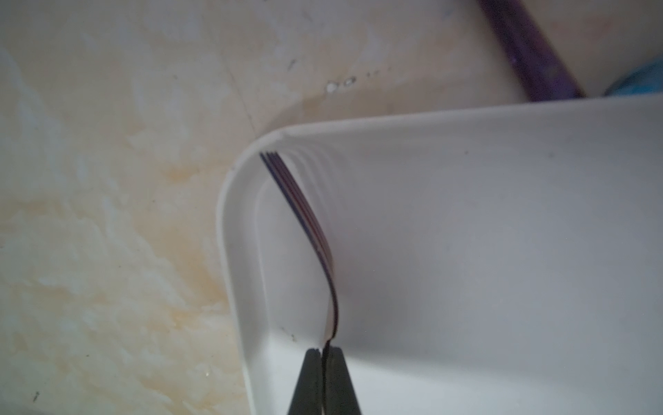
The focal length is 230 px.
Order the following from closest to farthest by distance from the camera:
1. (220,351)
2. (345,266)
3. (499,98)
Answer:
(499,98), (345,266), (220,351)

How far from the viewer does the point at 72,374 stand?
15.8 centimetres

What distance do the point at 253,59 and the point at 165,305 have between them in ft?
0.383

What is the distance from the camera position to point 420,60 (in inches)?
2.61

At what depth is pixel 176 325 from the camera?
0.122 m

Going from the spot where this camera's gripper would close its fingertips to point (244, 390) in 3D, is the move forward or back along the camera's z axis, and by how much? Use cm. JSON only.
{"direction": "forward", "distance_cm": 2.9}

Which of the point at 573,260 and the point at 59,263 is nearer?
the point at 573,260

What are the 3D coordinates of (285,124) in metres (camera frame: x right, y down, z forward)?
(-0.014, -0.028, 0.079)

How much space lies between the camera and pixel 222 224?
9.5 cm

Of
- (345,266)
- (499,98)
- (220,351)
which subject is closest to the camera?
(499,98)

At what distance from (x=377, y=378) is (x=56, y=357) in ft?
0.710

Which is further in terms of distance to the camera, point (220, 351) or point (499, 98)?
point (220, 351)

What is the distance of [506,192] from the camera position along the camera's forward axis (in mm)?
74

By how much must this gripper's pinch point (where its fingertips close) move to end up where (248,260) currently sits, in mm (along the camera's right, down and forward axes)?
(-35, -31, 4)

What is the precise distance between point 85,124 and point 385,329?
0.480 feet

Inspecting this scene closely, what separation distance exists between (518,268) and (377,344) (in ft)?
0.184

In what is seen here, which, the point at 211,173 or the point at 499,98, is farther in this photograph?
the point at 211,173

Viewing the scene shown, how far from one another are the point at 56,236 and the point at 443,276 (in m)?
0.188

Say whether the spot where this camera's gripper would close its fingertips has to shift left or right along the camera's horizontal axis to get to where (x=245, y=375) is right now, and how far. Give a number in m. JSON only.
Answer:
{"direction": "left", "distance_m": 0.042}

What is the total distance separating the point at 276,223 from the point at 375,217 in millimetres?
39

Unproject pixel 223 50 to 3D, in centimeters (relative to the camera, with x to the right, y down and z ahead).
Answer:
(-3.5, -5.0, 7.7)

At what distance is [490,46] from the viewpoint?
0.205 feet

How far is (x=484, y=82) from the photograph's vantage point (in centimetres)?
6.4

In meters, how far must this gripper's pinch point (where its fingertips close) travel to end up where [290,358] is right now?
0.024

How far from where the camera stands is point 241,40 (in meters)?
0.075

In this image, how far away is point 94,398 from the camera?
0.529 ft

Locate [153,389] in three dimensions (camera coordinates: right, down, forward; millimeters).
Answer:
(-108, 103, 143)
